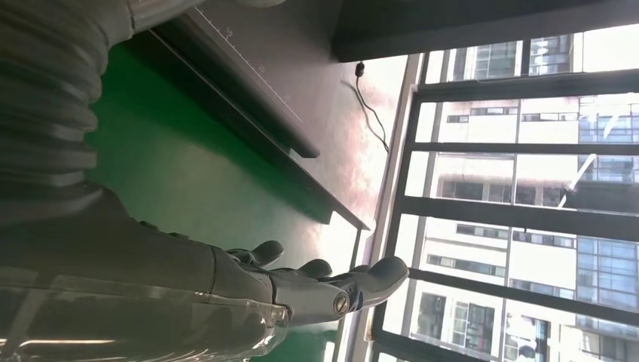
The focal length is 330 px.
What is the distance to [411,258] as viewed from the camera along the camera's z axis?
8.119 feet
